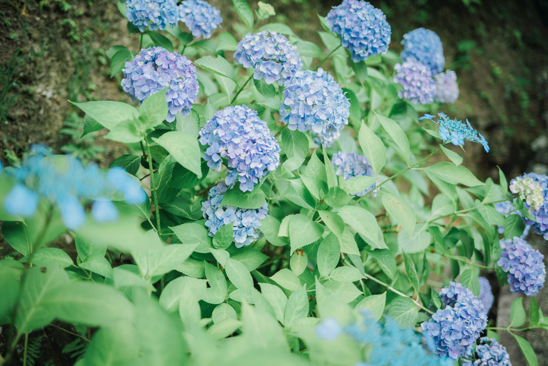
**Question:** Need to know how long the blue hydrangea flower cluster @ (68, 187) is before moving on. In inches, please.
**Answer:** ~6.2 in

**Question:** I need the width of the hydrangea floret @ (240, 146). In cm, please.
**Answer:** ~13.2 cm

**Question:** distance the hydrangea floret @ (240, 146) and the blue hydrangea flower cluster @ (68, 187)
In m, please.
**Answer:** ~0.282 m

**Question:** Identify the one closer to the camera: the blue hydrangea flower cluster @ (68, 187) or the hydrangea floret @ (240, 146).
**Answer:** the blue hydrangea flower cluster

